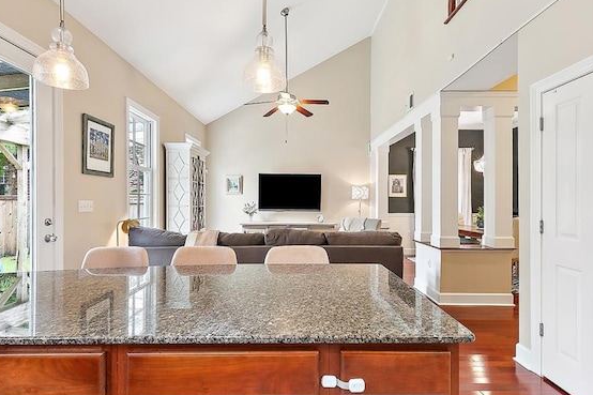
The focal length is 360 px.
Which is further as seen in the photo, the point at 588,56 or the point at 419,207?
the point at 419,207

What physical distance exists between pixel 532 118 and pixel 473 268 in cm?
206

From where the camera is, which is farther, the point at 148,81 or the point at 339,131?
the point at 339,131

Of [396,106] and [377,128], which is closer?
[396,106]

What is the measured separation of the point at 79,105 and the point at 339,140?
5407 millimetres

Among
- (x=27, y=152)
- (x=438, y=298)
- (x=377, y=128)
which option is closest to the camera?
(x=27, y=152)

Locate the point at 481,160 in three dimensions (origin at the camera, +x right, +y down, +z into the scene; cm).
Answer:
(386, -79, 742)

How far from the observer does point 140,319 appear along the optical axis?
3.60 feet

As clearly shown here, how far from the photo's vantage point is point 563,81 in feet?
7.24

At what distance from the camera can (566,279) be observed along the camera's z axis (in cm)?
225

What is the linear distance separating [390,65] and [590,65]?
170 inches

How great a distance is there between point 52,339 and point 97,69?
131 inches

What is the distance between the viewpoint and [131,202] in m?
4.63

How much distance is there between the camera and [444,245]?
4.05m

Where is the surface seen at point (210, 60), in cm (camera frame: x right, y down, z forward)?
(-120, -191, 491)

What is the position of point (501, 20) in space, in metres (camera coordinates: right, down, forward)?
(1.63, -1.41, 2.79)

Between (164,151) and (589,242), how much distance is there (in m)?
5.20

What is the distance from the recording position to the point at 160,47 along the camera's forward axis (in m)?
4.05

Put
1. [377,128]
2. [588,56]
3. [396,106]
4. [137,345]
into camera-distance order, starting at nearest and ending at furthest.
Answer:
[137,345] < [588,56] < [396,106] < [377,128]

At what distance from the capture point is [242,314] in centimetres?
116

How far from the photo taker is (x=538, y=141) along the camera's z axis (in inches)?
96.6

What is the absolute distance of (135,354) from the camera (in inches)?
39.5

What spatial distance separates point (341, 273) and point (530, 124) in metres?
1.85
